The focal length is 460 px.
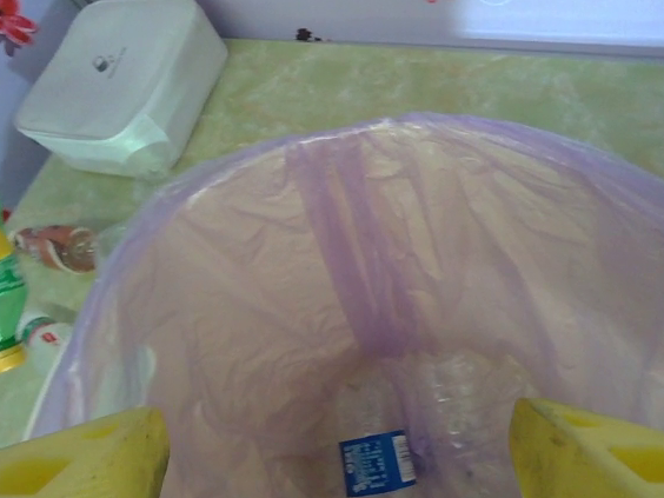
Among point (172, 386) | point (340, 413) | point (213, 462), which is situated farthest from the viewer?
point (340, 413)

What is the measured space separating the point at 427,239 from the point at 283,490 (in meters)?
0.238

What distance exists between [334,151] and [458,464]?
1.018 feet

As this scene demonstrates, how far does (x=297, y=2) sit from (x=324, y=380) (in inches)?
20.23

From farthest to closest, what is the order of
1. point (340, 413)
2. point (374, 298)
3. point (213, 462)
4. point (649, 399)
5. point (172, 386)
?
point (340, 413), point (374, 298), point (213, 462), point (172, 386), point (649, 399)

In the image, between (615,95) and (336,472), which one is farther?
(615,95)

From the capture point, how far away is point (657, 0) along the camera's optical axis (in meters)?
0.459

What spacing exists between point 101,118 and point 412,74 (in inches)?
15.86

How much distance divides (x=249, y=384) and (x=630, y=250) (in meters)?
0.234

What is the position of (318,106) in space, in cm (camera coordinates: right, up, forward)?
(-1.8, 18.9, 60.5)

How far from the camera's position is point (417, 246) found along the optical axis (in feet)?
0.805

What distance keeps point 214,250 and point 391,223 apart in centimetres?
8.8

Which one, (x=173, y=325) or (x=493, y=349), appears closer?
(x=173, y=325)

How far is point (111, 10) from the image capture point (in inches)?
26.71

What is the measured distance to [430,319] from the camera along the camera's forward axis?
0.345 m

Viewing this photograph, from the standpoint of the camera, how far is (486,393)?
1.318ft

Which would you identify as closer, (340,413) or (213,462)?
(213,462)

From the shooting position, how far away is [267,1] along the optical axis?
0.648 metres

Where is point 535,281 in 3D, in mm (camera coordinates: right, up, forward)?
(102, -17, 231)

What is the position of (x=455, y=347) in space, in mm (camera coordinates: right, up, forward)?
(107, -86, 400)

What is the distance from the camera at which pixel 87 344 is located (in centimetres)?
17.7

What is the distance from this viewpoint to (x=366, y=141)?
0.632 ft

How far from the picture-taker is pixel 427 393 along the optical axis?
0.415m
